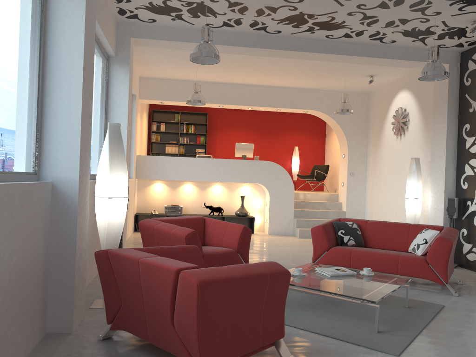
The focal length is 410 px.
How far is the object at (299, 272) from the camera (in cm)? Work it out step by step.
Endpoints: (290, 274), (306, 273)
Physical size ≈ 16.7 cm
Apparent size = sqrt((306 - 290)^2 + (274 - 273)^2) = 16 px
Distance = focal length * physical size / apparent size = 410 * 16.7 / 16 = 427.9 cm
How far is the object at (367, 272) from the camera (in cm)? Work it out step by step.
Endpoints: (359, 271), (374, 273)
Physical size ≈ 16.2 cm
Apparent size = sqrt((374 - 359)^2 + (273 - 271)^2) = 15 px
Distance = focal length * physical size / apparent size = 410 * 16.2 / 15 = 442.8 cm
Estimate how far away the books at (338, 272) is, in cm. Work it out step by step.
Endpoints: (316, 272), (353, 271)
Physical size ≈ 40.2 cm
Apparent size = sqrt((353 - 316)^2 + (272 - 271)^2) = 37 px
Distance = focal length * physical size / apparent size = 410 * 40.2 / 37 = 445.5 cm
